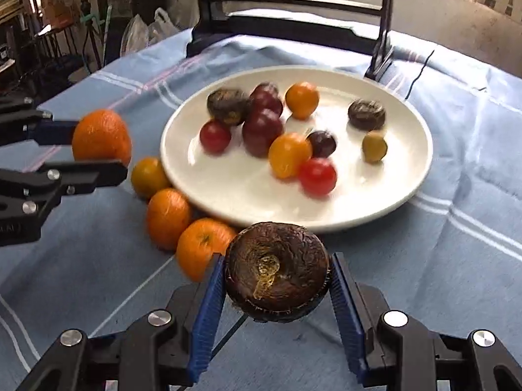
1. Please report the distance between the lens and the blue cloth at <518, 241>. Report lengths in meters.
The blue cloth at <518, 241> lies at roughly 0.209m from the camera.
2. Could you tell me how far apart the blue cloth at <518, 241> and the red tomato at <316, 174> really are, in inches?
The red tomato at <316, 174> lies at a distance from the blue cloth at <518, 241> of about 7.7in.
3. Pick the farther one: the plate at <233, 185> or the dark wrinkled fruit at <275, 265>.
Between the dark wrinkled fruit at <275, 265> and the plate at <233, 185>, the one that lies farther from the camera is the plate.
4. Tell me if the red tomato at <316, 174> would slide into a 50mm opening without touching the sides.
yes
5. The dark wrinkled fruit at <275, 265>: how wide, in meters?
From the image, the width of the dark wrinkled fruit at <275, 265> is estimated at 0.038m.
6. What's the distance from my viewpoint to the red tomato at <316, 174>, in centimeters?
The camera is separated from the red tomato at <316, 174> by 23.5cm.
